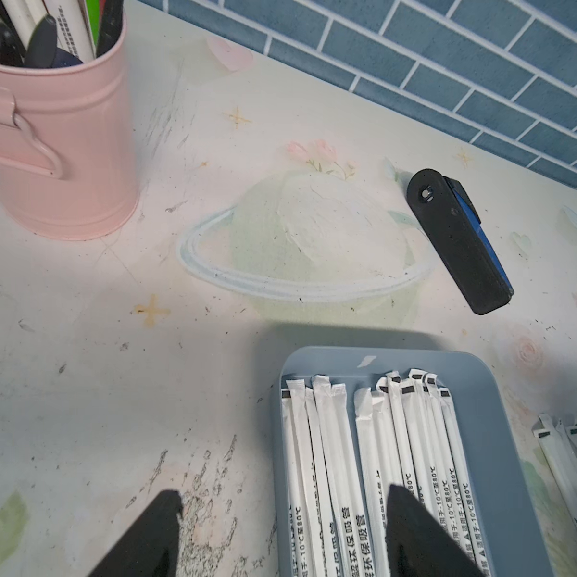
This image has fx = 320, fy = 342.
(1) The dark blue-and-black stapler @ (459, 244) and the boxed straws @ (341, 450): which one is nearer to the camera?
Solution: The boxed straws
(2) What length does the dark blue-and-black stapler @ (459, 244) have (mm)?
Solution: 160 millimetres
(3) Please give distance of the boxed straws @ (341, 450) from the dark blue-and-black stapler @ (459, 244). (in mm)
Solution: 242 millimetres
